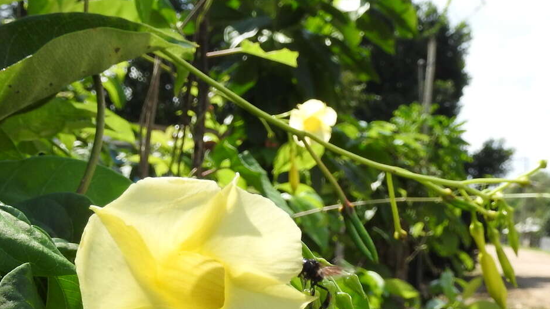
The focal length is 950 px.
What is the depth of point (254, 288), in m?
0.224
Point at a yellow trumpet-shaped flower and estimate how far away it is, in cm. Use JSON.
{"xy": [191, 282], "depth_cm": 23.5}
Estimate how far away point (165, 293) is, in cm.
23.2
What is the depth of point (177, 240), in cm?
22.9
